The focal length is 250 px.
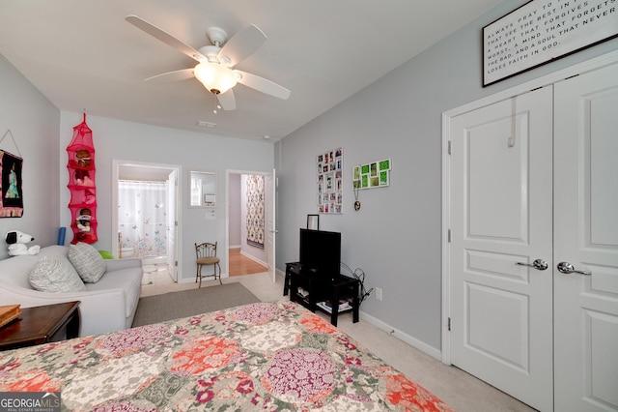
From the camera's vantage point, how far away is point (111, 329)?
81.4 inches

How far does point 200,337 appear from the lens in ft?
4.07

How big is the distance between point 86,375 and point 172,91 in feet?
9.90

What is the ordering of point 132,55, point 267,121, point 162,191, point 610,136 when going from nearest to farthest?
point 610,136 < point 132,55 < point 267,121 < point 162,191

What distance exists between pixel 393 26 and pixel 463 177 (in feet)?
4.34

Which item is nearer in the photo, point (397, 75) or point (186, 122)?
point (397, 75)

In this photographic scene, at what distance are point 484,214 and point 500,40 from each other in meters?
1.24

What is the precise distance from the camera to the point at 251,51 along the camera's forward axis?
178 centimetres

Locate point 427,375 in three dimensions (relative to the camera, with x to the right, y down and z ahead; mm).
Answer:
(922, 1321, 1978)

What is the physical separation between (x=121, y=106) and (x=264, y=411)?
4.16 metres

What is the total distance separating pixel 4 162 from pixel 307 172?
3.33m

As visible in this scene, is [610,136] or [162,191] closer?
[610,136]

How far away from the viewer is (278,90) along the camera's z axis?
2236 mm

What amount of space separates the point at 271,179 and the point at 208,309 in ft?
8.26

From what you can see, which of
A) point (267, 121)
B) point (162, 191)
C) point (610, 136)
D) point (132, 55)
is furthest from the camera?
point (162, 191)

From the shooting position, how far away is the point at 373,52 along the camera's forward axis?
7.71 ft

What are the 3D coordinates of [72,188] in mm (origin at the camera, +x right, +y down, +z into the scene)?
(-3267, -247, 3512)

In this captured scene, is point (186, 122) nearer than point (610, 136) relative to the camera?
No

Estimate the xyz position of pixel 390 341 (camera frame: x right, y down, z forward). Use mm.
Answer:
(800, 1330, 2488)

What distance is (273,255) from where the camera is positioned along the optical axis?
4.61 meters

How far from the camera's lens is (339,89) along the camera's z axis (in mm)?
3047

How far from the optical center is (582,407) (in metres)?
1.45

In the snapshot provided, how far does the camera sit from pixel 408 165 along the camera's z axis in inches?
97.5
